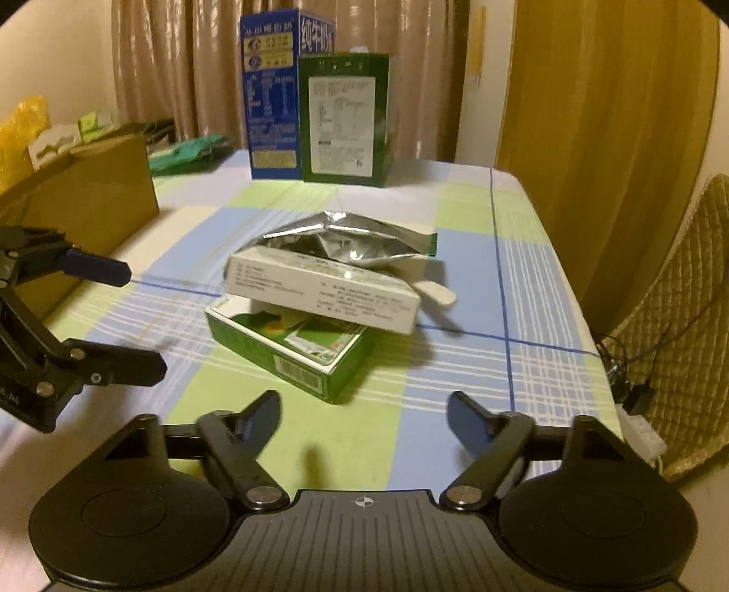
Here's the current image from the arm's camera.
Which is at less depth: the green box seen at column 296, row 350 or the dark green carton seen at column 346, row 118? The green box.
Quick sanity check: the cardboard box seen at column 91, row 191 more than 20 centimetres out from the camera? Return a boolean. True
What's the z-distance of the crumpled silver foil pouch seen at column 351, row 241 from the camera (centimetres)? 26.0 centimetres.
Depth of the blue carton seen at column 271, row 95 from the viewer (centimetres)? 40.7 centimetres.
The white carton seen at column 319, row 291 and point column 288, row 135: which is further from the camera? Point column 288, row 135.
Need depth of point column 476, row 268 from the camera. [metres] 0.325 metres.
